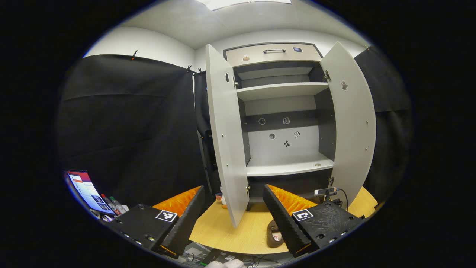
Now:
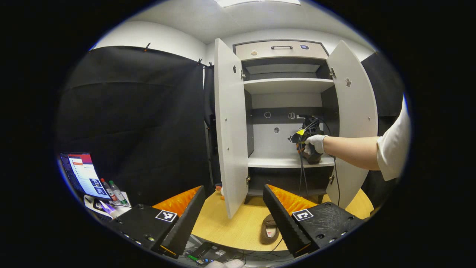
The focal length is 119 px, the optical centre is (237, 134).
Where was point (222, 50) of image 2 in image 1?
[213, 56]
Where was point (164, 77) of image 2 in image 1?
[154, 87]
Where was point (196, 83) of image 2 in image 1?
[186, 91]
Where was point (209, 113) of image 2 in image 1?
[202, 122]
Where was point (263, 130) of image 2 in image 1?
[258, 137]
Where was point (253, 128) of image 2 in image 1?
[248, 136]
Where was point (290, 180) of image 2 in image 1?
[289, 185]
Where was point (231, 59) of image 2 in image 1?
[222, 66]
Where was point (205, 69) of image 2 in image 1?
[194, 76]
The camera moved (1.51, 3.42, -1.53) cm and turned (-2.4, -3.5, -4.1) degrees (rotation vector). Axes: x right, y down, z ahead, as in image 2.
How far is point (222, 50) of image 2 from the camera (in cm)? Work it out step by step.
Same point in image 1: (213, 56)
Lens distortion: too large to triangulate
Depth by eye ≈ 33.8 cm
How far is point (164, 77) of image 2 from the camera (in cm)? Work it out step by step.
Same point in image 1: (154, 87)
Lens distortion: too large to triangulate
Depth by eye ≈ 87.3 cm
